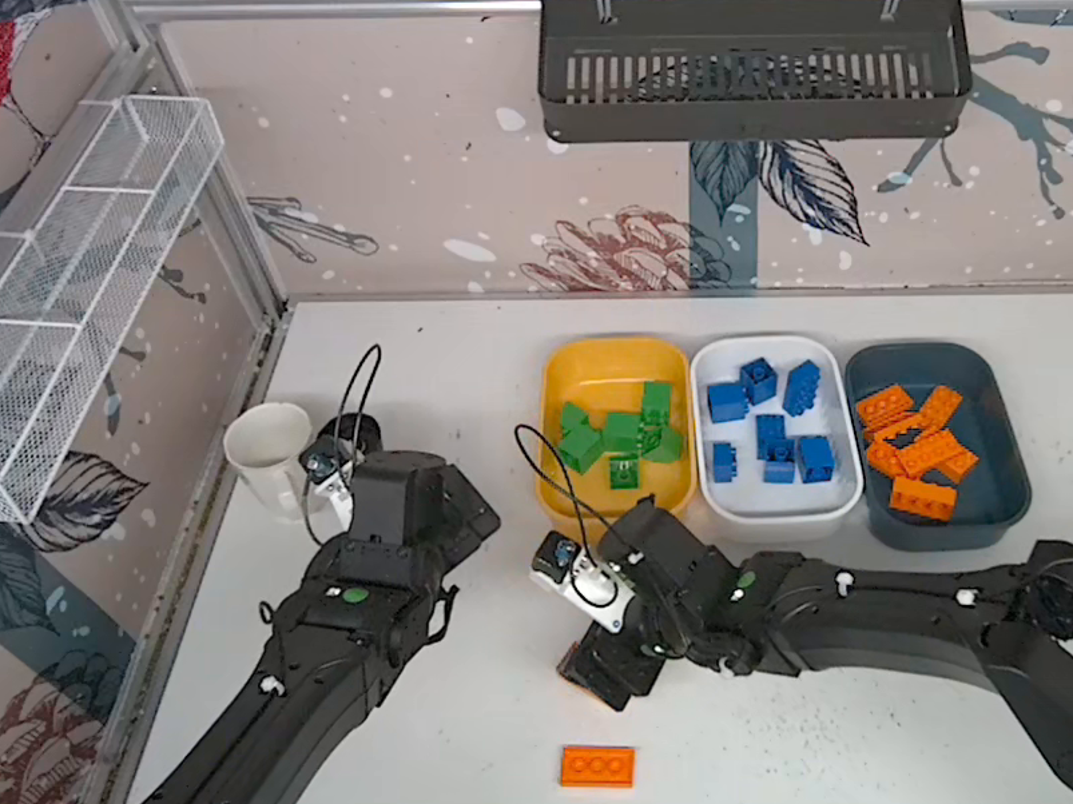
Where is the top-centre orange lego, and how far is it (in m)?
(930, 500), 1.017 m
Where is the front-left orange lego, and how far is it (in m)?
(583, 764), 0.854 m
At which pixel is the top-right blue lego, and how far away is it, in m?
(817, 457), 1.052 m
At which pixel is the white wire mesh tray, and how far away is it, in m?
(126, 175), 0.915 m
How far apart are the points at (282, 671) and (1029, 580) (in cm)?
42.2
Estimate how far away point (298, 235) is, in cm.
120.5
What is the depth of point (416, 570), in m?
0.68
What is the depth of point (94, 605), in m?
0.92
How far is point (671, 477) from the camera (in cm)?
105.1
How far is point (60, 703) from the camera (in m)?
0.87
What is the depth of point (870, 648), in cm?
60.2
